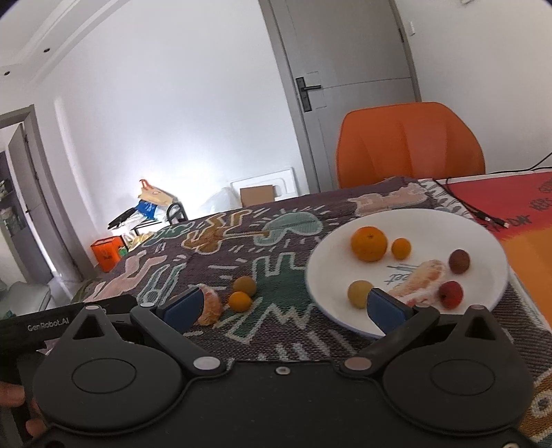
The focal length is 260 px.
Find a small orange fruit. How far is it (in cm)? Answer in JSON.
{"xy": [401, 248], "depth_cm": 27.2}
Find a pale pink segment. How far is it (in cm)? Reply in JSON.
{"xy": [422, 281], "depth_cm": 21.3}
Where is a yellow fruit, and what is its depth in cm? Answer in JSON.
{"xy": [360, 293], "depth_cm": 22.8}
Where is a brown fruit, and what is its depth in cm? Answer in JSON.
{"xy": [459, 261], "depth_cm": 21.9}
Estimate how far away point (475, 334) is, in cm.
6.6
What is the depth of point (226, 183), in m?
1.86
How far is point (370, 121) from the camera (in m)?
0.71
